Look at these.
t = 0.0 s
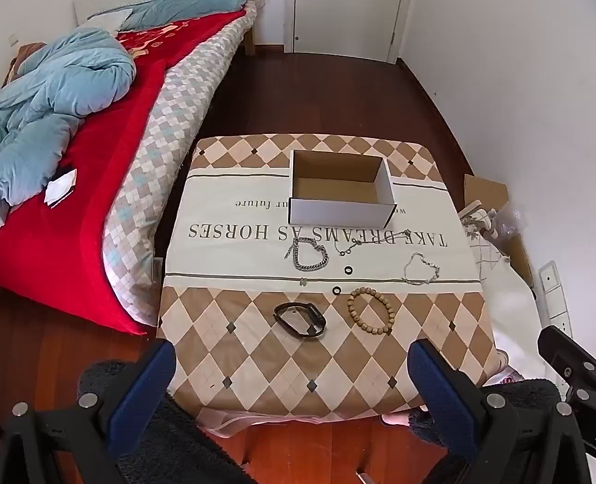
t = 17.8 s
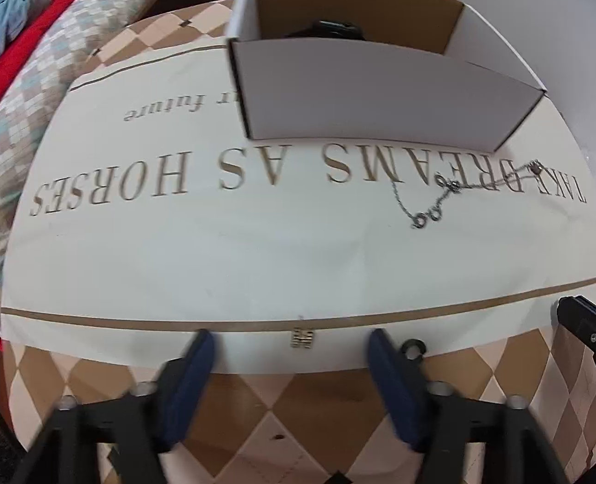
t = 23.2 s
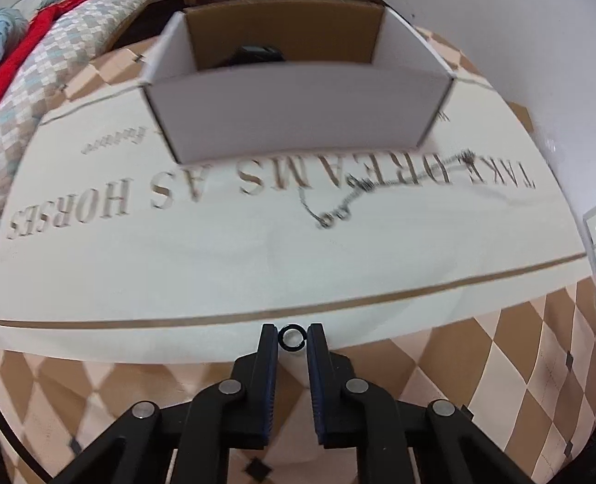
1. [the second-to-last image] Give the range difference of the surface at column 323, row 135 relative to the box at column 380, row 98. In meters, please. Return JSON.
{"answer_m": 0.029}
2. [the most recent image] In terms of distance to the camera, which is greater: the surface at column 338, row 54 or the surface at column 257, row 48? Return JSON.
{"answer": "surface at column 338, row 54"}
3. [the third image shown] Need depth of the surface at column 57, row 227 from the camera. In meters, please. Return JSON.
{"answer_m": 0.155}
